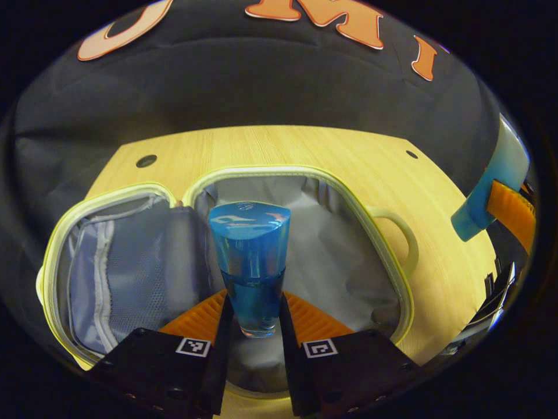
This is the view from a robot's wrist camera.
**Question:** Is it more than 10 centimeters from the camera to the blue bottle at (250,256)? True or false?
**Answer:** False.

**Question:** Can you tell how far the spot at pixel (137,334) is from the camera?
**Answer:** It's 4.9 centimeters away.

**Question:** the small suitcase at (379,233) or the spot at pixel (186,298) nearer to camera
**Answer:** Closer: the spot at pixel (186,298)

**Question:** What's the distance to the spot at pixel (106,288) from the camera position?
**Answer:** I'd say 13.0 centimeters.

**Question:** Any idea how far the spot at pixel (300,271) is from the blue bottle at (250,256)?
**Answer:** Estimated: 16.1 centimeters.

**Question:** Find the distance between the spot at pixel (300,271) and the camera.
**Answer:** Its depth is about 22.2 centimeters.

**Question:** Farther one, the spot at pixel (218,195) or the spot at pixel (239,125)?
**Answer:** The spot at pixel (239,125) is farther.

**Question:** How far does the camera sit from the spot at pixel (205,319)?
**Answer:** 8.8 centimeters or so.

